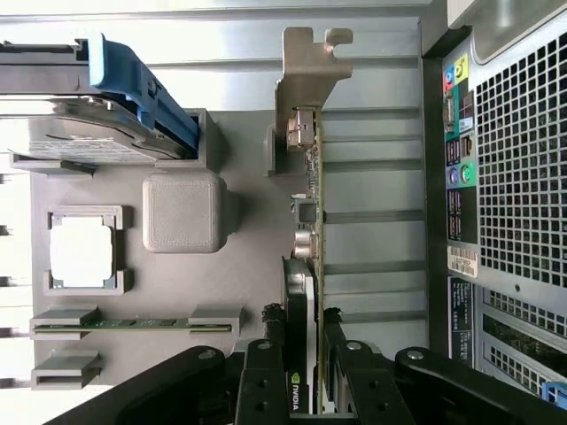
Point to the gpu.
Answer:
(311, 221)

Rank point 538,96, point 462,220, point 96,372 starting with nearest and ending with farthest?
point 538,96 < point 462,220 < point 96,372

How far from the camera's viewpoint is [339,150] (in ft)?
0.88

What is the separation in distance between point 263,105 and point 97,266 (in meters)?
0.17

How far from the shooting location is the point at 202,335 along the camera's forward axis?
243 mm

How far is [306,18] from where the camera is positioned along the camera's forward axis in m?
0.27

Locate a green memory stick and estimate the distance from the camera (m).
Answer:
[134,324], 0.250 m

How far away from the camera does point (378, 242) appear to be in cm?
27.0

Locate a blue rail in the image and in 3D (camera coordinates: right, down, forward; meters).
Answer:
(145,93), at (-0.051, -0.046, 0.130)

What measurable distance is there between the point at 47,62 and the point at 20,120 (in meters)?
0.03

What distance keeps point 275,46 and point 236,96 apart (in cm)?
4.9

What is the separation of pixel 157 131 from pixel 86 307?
169 mm

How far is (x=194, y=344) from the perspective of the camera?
26.0 cm

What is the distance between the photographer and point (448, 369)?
9.3cm

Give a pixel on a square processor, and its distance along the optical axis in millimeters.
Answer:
[81,251], 245 millimeters

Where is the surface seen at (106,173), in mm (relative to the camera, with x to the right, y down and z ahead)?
(-131, -32, 257)

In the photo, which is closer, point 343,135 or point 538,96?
point 538,96

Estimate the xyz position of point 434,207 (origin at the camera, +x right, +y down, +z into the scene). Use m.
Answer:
(0.111, -0.007, 0.254)

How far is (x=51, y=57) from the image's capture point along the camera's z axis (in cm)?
11.2

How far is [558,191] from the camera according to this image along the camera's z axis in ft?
0.50

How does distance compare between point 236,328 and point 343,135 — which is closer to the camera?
point 236,328
